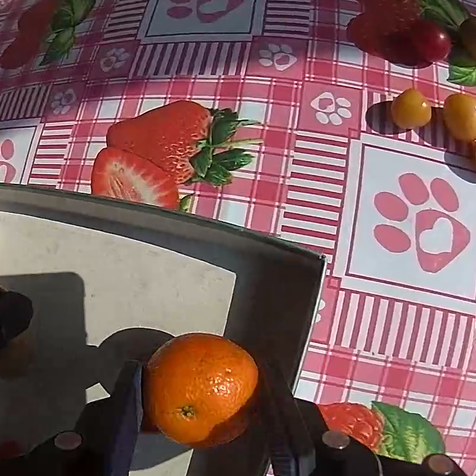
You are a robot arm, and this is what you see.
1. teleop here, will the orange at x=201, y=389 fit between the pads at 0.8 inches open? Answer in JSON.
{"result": false}
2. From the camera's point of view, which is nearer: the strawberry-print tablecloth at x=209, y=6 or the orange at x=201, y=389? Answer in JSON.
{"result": "orange"}
